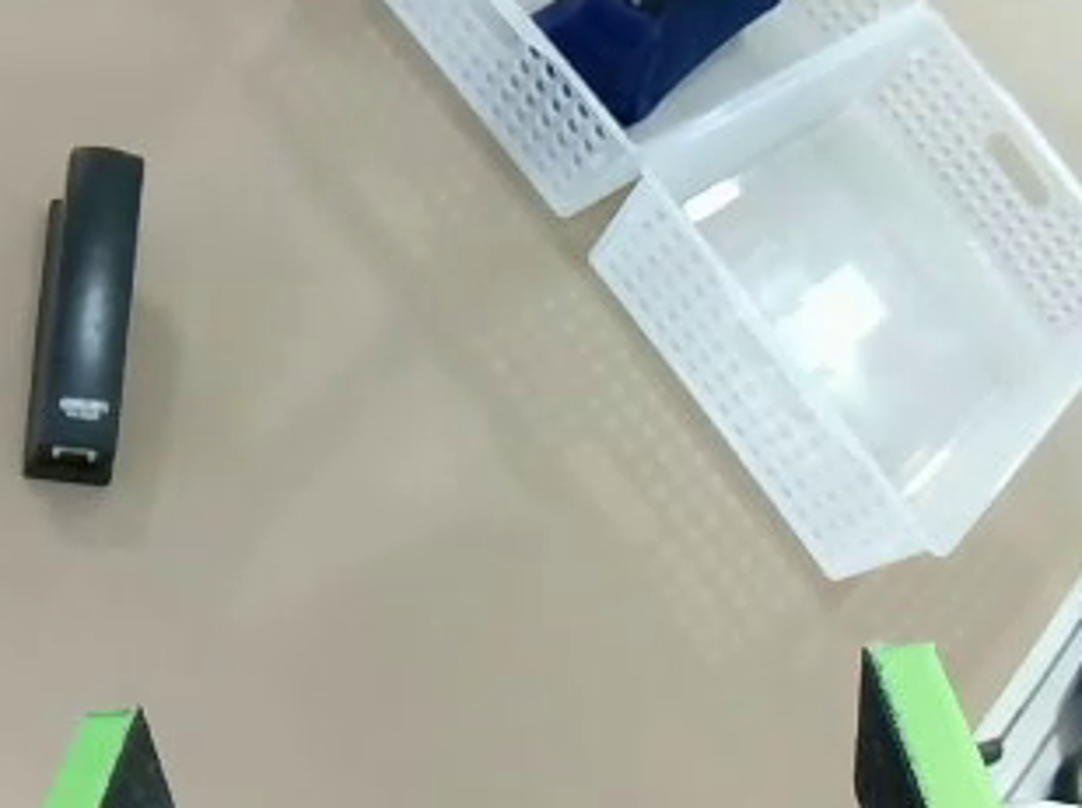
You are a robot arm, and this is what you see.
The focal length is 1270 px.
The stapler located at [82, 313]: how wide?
31 mm
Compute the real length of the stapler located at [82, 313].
120 mm
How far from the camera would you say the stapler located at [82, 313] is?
434 mm
